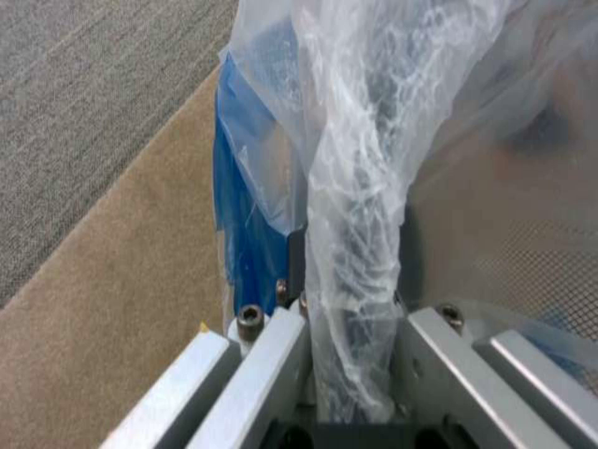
<question>From the camera's point of view, which is nearer: pixel x=16, y=307 or pixel x=182, y=81? Use a full sentence.</question>
<answer>Between pixel x=16, y=307 and pixel x=182, y=81, the one more in the foreground is pixel x=16, y=307.</answer>
<question>From the camera's point of view, which is nearer: pixel x=113, y=65 or pixel x=51, y=299? Use a full sentence.</question>
<answer>Between pixel x=113, y=65 and pixel x=51, y=299, the one more in the foreground is pixel x=51, y=299.</answer>
<question>From the camera's point of view, which is nearer: pixel x=55, y=219 or pixel x=161, y=131? Use a full sentence.</question>
<answer>Between pixel x=55, y=219 and pixel x=161, y=131, the one more in the foreground is pixel x=55, y=219.</answer>
<question>Range to pixel x=489, y=397? Use a full sentence.</question>
<answer>Seen from the camera, pixel x=489, y=397 lies at a depth of 6.5 centimetres.</answer>
<question>Tell me the distance between pixel x=51, y=299 and pixel x=182, y=81. Use a full sentence.</question>
<answer>A straight line from pixel x=51, y=299 to pixel x=182, y=81 would be 32.9 centimetres long.</answer>
